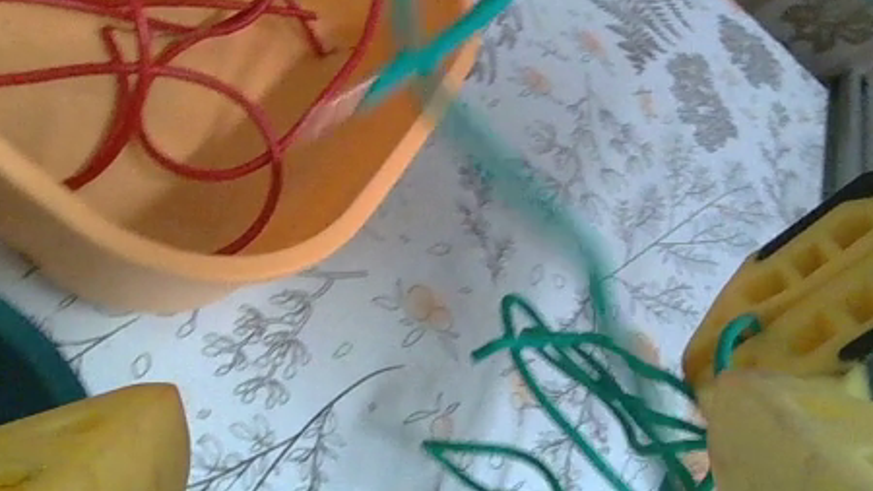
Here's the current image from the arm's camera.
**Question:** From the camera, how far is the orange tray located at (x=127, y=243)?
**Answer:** About 6.0 inches.

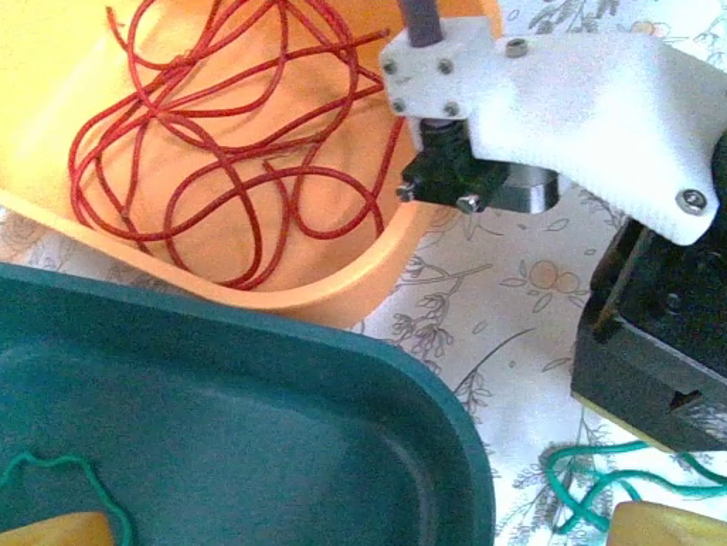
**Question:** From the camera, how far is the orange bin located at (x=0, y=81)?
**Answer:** About 10.7 inches.

